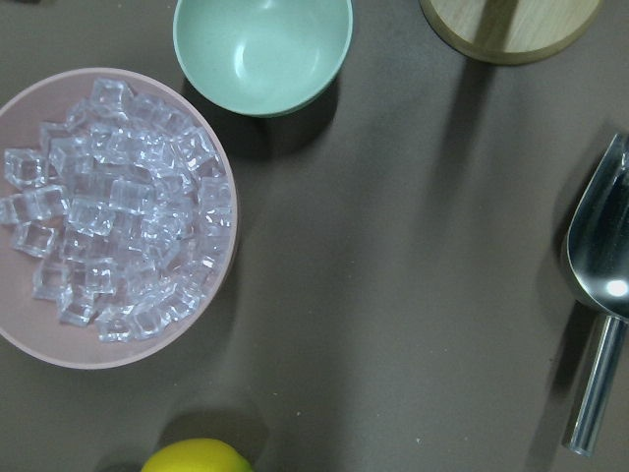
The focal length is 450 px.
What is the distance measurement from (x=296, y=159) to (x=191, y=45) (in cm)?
12.1

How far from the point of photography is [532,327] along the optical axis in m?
0.360

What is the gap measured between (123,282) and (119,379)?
10.3cm

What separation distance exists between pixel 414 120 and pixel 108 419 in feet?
1.196

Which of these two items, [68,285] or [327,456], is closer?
[68,285]

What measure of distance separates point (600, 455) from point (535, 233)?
0.586ft

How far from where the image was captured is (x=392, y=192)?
0.376 m

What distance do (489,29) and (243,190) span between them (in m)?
0.241

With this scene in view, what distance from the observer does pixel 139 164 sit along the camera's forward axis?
1.096 feet

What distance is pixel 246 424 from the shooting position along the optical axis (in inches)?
14.94

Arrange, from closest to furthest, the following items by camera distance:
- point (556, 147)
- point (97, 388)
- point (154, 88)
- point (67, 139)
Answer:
point (154, 88)
point (67, 139)
point (556, 147)
point (97, 388)

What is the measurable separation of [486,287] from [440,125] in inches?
5.41

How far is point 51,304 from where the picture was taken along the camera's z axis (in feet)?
1.124

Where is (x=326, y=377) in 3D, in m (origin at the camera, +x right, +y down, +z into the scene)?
(0.009, 0.118, 0.375)

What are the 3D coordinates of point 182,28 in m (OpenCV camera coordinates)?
(-0.102, -0.158, 0.348)

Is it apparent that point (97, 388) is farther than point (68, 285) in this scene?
Yes

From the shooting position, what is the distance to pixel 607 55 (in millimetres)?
365

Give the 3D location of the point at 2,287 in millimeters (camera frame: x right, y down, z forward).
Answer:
(-227, 39, 329)

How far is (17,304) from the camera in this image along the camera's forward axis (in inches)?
12.96

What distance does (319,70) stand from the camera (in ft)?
1.211

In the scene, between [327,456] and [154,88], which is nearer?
[154,88]

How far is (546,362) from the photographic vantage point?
357 mm

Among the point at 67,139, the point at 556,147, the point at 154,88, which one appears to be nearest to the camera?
the point at 154,88
